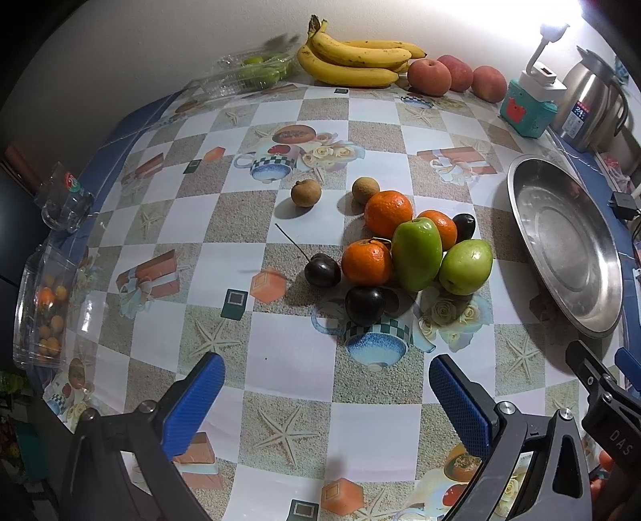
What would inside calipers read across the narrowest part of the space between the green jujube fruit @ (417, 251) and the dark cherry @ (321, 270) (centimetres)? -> Around 3.8 cm.
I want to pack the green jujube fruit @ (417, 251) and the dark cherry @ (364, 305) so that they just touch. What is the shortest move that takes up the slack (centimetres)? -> Around 1.4 cm.
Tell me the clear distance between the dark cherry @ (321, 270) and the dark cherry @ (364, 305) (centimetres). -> Around 1.2 cm.
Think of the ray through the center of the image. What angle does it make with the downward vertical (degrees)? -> Around 25 degrees.
